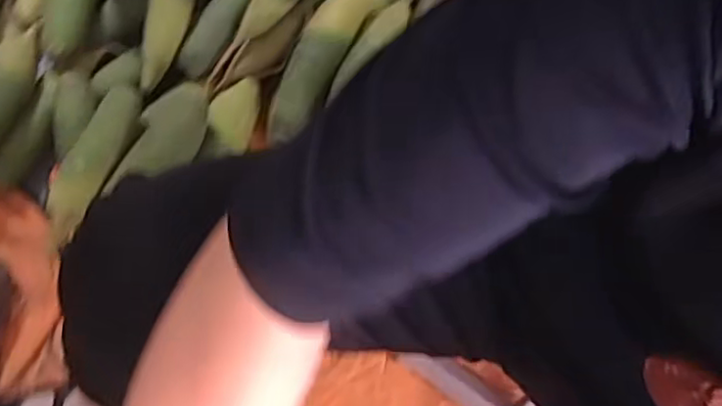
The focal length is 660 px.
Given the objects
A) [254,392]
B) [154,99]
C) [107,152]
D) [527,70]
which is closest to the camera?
[527,70]

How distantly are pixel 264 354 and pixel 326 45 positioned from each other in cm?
55.7

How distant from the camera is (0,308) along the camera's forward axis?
0.67 metres

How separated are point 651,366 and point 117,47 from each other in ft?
2.35

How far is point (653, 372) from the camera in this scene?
34.6 centimetres

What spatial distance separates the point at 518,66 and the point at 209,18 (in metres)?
0.62

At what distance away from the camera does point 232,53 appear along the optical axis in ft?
2.56

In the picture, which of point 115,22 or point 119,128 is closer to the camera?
point 119,128

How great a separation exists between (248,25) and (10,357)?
46.5 cm

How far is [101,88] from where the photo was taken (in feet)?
2.57

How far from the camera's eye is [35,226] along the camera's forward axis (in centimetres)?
75.8

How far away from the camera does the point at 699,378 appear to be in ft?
1.04

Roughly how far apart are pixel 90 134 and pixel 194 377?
0.50m

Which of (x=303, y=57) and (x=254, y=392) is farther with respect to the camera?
(x=303, y=57)

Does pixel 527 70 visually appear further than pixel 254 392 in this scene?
No

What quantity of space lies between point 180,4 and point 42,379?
453 mm

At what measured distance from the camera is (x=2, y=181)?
2.428 ft

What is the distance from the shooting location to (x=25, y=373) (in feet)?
2.24

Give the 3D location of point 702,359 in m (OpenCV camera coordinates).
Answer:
(0.144, 0.067, 0.312)

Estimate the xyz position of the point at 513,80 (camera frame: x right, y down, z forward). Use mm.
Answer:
(46, -38, 212)

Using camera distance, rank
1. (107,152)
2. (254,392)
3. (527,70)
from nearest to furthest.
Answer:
(527,70) → (254,392) → (107,152)

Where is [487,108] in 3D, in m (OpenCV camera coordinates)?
(0.039, -0.030, 0.216)

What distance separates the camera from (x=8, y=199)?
750 mm
